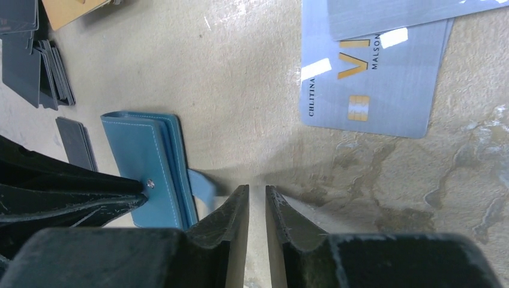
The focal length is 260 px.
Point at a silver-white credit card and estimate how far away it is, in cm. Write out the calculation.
Pixel: (368, 74)
Endpoints: (302, 60), (435, 81)
Span in pixels = sqrt((435 - 302)^2 + (81 - 60)^2) = 135 px
Real span: about 5.4 cm
Depth = focal length * real span / span in pixels = 260 * 5.4 / 135 = 10.4 cm
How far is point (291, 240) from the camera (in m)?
0.071
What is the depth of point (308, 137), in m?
0.133
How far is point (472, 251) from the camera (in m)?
0.032
